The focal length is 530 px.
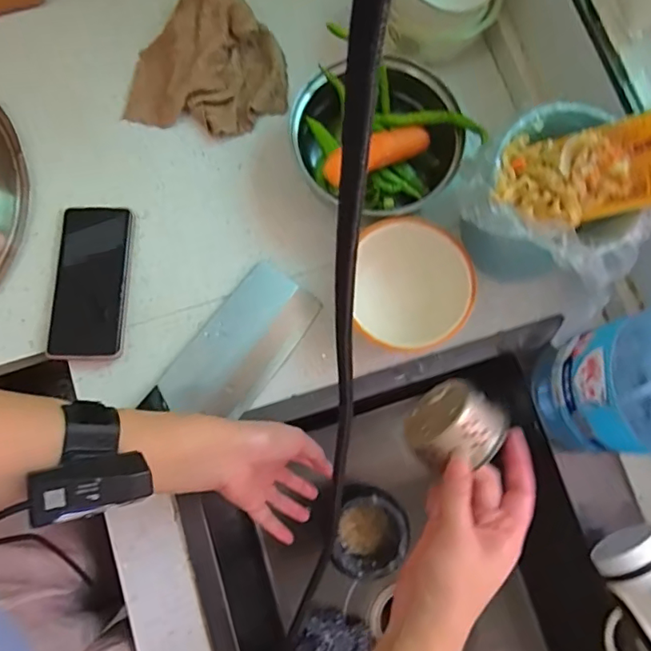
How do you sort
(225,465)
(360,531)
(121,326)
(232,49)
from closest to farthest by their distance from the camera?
(225,465)
(121,326)
(232,49)
(360,531)

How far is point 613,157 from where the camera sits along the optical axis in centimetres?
42.8

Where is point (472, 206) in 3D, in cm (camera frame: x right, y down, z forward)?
(13.0, -10.5, 47.1)

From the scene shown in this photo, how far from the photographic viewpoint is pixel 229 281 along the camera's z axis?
22.59 inches

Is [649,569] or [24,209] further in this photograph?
[24,209]

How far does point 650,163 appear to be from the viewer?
435 millimetres

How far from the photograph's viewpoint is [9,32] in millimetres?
648

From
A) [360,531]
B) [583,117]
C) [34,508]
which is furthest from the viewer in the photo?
[360,531]

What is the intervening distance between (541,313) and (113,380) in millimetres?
461

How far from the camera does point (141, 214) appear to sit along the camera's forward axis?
586 millimetres

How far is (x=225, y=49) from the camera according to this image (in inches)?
23.58

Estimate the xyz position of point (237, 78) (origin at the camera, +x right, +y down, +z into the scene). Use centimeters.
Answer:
(-9.9, -27.9, 60.3)

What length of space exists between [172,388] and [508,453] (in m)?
0.33

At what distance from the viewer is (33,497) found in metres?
0.31

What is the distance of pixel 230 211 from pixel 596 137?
360 mm

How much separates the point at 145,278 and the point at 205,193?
0.376ft

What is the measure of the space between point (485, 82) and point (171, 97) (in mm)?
386

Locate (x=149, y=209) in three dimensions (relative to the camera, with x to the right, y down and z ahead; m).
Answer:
(-0.193, -0.127, 0.587)

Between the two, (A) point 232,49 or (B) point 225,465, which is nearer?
(B) point 225,465

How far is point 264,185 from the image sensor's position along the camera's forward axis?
0.59 m

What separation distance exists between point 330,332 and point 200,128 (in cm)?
27.4

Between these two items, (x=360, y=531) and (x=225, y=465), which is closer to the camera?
(x=225, y=465)

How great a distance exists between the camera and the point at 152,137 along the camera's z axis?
606 mm
